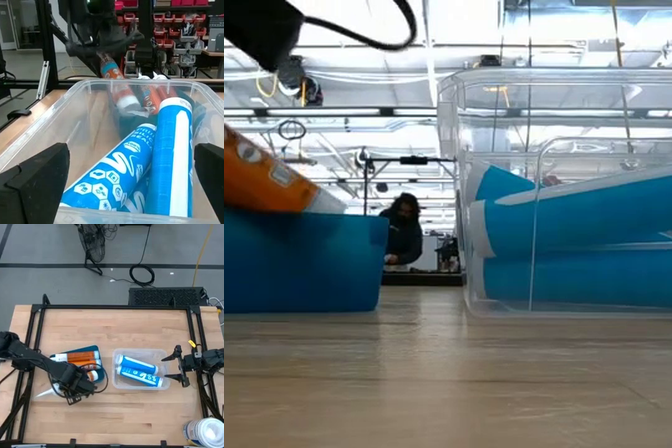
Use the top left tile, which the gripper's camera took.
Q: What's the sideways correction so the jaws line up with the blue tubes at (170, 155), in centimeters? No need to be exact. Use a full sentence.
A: Measured left/right from the fingertips, the blue tubes at (170, 155) sits 5 cm right.
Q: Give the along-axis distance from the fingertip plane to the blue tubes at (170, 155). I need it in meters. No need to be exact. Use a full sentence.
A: Along where the gripper points, the separation between its tips and the blue tubes at (170, 155) is 0.08 m.
